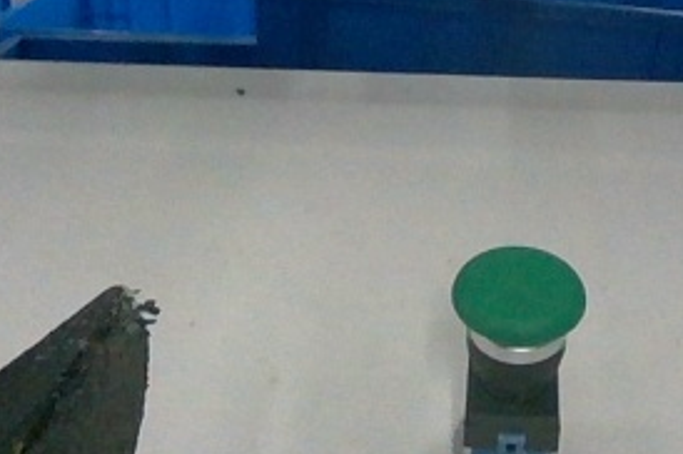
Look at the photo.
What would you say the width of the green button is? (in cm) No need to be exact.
4cm

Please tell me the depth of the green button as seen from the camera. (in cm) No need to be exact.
29cm

